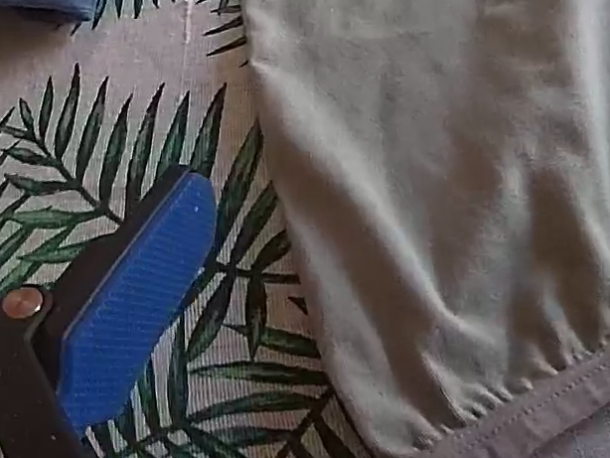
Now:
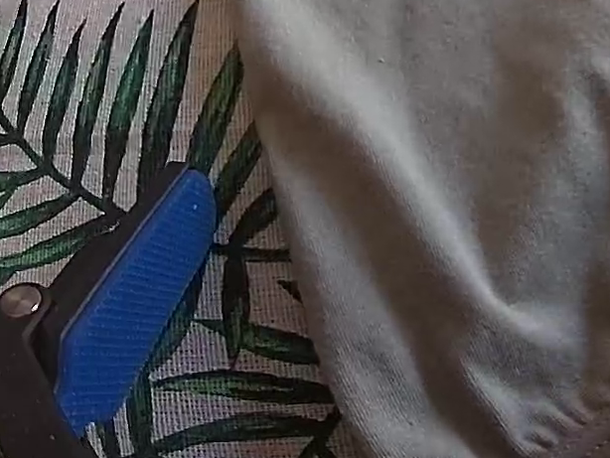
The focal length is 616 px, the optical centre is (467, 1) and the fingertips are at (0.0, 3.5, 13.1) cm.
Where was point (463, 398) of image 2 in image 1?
[419, 378]
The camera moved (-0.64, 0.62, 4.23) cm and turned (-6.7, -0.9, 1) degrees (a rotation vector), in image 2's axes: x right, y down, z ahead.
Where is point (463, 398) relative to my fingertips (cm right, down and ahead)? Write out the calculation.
Match in image 1: (419, 378)
Lens distortion: large, but it has little effect on this depth
With the camera's turn undone = (419, 378) rotated by (6.7, 0.9, -1) degrees = (437, 286)
Parallax in y = 286 - 398 = -112 px
Pixels from centre = 286 - 1 = 285 px
Depth = (focal length * move down - pixels from centre * move ahead) / parallax = (616 * 0.62 - 285 * 4.23) / (-112) = (381.92 - 1205.55) / (-112) = -823.63 / (-112) = 7.4 cm
Right of the camera ≈ -0.1 cm
Down from the camera ≈ 5.6 cm
From the fingertips = (right, down, depth) - fingertips = (-0.1, 5.6, 7.4) - (0.0, 3.5, 13.1) = (-0.1, 2.1, -5.7) cm
Between the fingers? no
